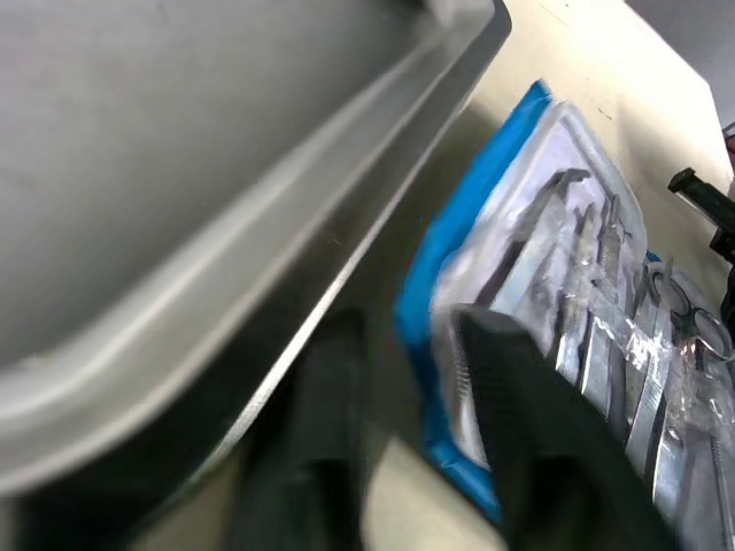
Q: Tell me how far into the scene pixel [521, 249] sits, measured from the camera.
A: 12.2 centimetres
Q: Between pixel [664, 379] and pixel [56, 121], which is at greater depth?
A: pixel [664, 379]
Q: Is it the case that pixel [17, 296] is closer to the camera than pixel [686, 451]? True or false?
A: true
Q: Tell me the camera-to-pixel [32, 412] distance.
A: 7.8 centimetres
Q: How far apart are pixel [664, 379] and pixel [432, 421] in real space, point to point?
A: 8.6 centimetres
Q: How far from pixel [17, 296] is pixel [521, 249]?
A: 11.6 centimetres
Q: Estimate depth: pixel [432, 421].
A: 9.6 centimetres
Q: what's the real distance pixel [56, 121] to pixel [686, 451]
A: 18.1 centimetres
